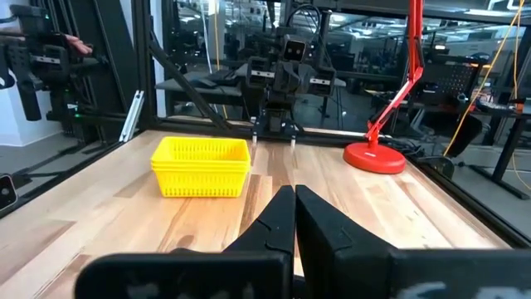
Ignore everything else; how wide is the yellow basket in inches? Just the number.
5.8
Guess how far the yellow basket is from the lens. Measure in inches. Just the number.
16.4
